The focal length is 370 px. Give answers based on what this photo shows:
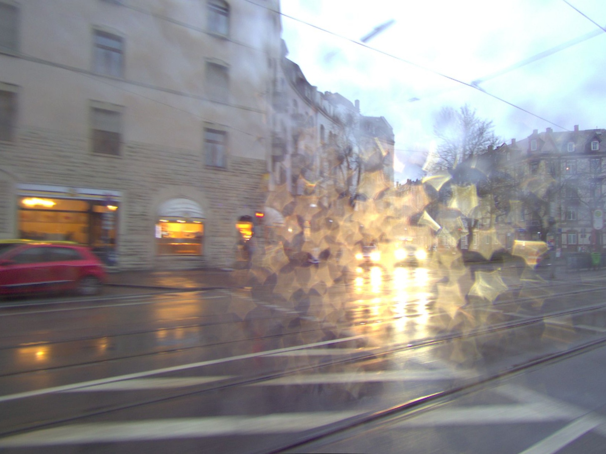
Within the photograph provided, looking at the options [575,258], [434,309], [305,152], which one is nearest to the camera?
[575,258]

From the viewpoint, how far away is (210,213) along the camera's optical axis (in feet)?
65.2

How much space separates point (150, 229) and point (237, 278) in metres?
5.76

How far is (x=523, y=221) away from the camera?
16.8 m

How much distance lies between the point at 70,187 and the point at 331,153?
29.4 m

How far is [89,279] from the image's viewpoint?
39.1 feet

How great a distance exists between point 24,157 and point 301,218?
76.4 ft

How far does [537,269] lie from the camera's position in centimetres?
1628

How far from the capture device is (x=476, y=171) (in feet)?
119

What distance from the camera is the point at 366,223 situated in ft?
158

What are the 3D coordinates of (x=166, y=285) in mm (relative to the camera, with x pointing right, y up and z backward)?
(-4679, -1957, -13197)

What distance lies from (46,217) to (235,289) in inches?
420

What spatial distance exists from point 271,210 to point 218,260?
431 centimetres

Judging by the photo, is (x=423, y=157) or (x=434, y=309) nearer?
(x=434, y=309)

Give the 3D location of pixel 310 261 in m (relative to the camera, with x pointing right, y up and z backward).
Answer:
(0.43, -2.00, -22.03)

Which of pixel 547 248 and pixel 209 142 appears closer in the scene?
pixel 547 248

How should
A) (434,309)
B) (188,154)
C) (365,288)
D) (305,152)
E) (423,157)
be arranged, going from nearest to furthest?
(365,288) < (188,154) < (434,309) < (423,157) < (305,152)

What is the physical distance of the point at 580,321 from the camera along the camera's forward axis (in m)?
15.1

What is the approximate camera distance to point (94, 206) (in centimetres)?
2197

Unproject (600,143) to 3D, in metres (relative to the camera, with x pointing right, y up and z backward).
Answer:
(47.59, 12.79, -56.78)

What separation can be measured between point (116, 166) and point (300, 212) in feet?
62.1

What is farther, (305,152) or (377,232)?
(377,232)

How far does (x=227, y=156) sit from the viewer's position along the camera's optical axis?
67.0 ft
